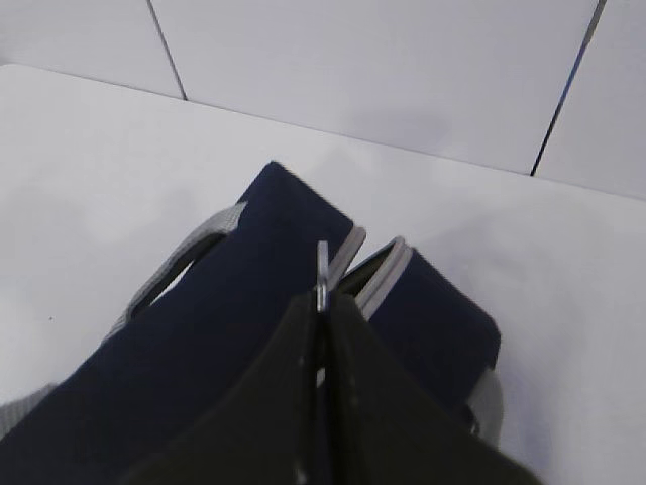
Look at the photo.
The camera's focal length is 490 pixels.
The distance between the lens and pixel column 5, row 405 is 16.0 in.
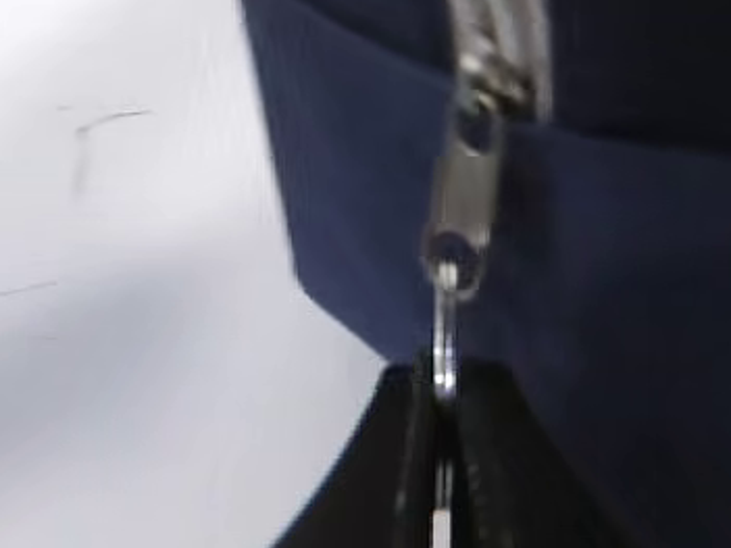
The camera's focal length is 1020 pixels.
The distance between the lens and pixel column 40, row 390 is 9.4 in.
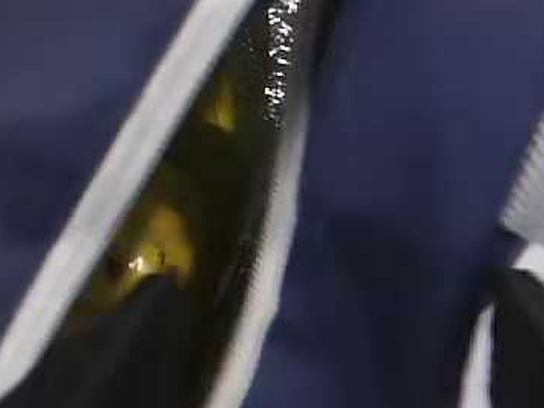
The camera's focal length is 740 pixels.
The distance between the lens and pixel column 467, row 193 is 4.5 in.
